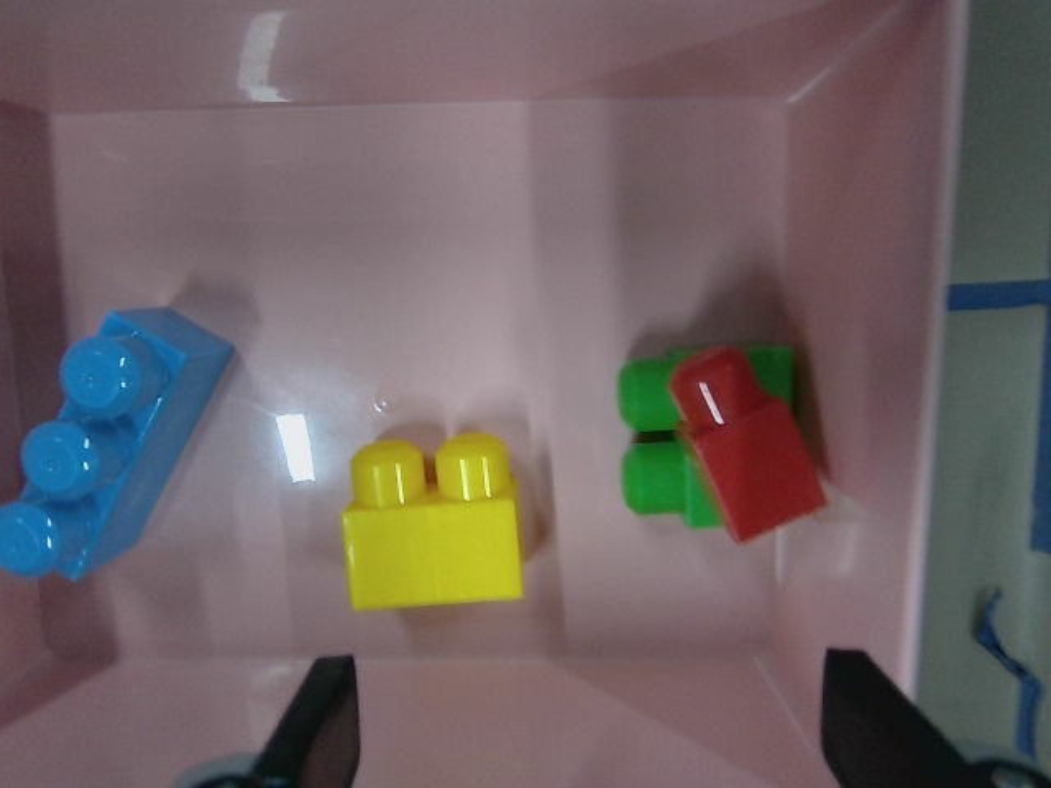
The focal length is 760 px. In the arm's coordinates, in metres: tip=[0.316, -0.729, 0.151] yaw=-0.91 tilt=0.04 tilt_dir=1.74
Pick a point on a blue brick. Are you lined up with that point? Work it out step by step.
Blue brick: pixel (140, 381)
Spot straight below the gripper: (573, 514)
Error right in the image ≈ -0.139 m
Error up in the image ≈ 0.060 m
Image right, in the arm's axes = (cos(yaw), sin(yaw)) = (cos(-0.91), sin(-0.91)) = (0.614, -0.790)
Image up, in the arm's axes = (-sin(yaw), cos(yaw)) = (0.790, 0.614)
Move = error right * image right + error up * image up = -0.139 * (0.614, -0.790) + 0.060 * (0.790, 0.614) = (-0.038, 0.147) m
Goal = tip + move = (0.316, -0.729) + (-0.038, 0.147) = (0.278, -0.582) m
Distance to move = sqrt((-0.038)^2 + 0.147^2) = 0.152 m
Lined up (within 0.02 m)? 0.152 >= 0.02, so no
